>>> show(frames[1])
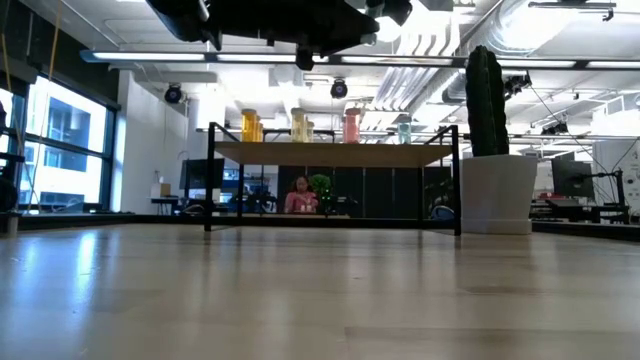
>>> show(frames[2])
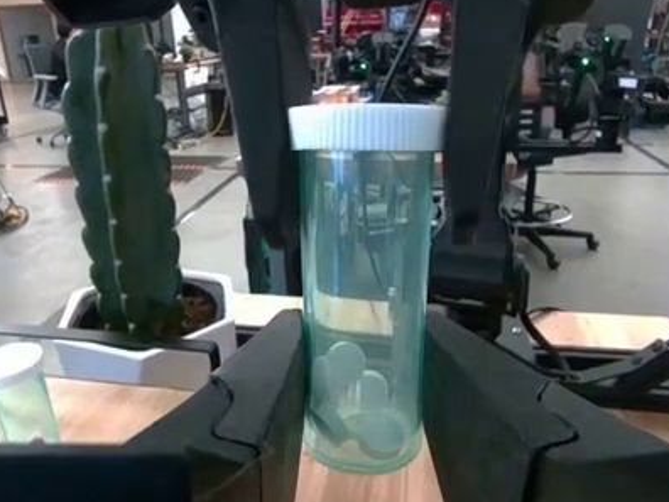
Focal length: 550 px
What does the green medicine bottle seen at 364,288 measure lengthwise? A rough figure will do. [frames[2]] 62mm.
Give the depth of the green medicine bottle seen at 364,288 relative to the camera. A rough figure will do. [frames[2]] 90mm.
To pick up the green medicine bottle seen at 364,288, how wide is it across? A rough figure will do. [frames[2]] 21mm.
